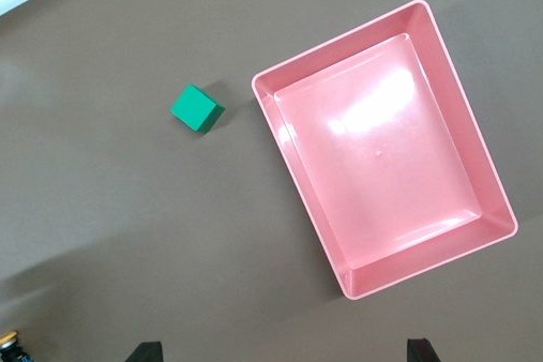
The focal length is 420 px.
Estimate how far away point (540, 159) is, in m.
0.61
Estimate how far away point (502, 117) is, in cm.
60.3
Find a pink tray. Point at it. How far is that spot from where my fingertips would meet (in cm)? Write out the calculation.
Where the fingertips would meet: at (285, 346), depth ≈ 16.4 cm
Pink tray: at (368, 114), depth ≈ 61.5 cm
Ahead = object depth - fingertip depth = 61.5 - 16.4 = 45.1 cm
Right of the fingertips ≈ 9.4 cm
Down from the fingertips ≈ -18.1 cm
Straight-line distance = sqrt(ahead^2 + right^2 + down^2) = sqrt(45.1^2 + 9.4^2 + (-18.1)^2) = 49.5 cm
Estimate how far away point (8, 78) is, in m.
0.65
